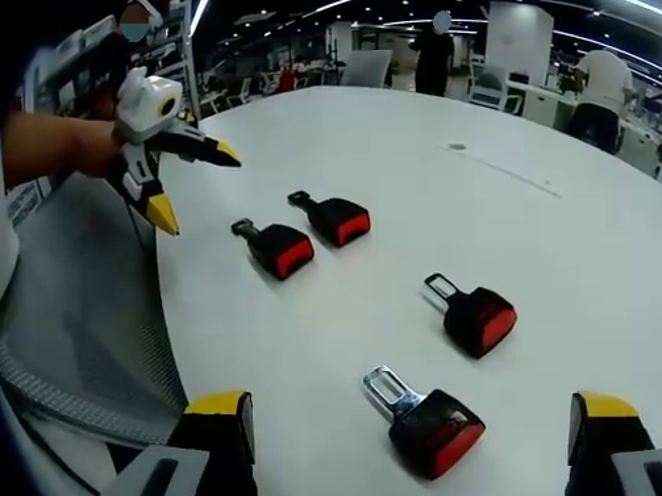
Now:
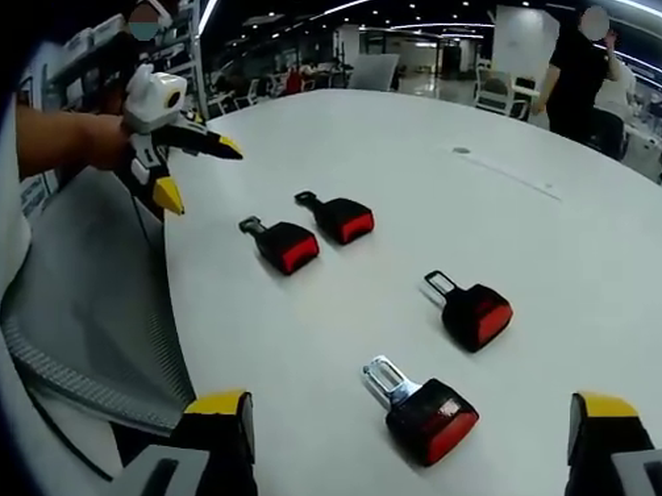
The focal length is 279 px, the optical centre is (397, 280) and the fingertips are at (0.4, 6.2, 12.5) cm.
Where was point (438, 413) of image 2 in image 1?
[444, 425]
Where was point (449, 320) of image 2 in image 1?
[451, 325]
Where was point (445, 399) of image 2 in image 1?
[450, 411]
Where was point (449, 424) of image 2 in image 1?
[455, 436]
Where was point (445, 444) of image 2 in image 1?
[451, 456]
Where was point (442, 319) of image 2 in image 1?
[444, 324]
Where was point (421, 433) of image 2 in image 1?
[426, 446]
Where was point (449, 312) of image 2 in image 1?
[451, 317]
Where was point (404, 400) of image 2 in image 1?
[408, 412]
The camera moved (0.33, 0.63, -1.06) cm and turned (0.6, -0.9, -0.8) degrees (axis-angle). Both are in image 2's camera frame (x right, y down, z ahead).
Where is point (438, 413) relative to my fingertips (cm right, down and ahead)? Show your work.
Match in image 1: (444, 425)
Lens distortion: too large to triangulate
Estimated depth ≈ 16.9 cm
Right of the camera ≈ 2.8 cm
Down from the camera ≈ 8.9 cm
Offset = (right, down, depth) − fingertips = (2.8, 8.9, 16.9) − (0.4, 6.2, 12.5) = (2.4, 2.7, 4.4) cm
If I closed now, would that point be between the fingertips? no
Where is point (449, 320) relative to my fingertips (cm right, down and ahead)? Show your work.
Match in image 1: (451, 325)
Lens distortion: small
With the camera's turn undone = (451, 325) rotated by (-0.6, 0.9, 0.8) degrees = (455, 329)
Disparity in y = 329 − 320 = 9 px, too small to triangulate
Estimated depth ≈ 24.2 cm
Right of the camera ≈ 4.6 cm
Down from the camera ≈ 3.6 cm
Offset = (right, down, depth) − fingertips = (4.6, 3.6, 24.2) − (0.4, 6.2, 12.5) = (4.2, -2.6, 11.7) cm
If I closed now, would that point be between the fingertips? no
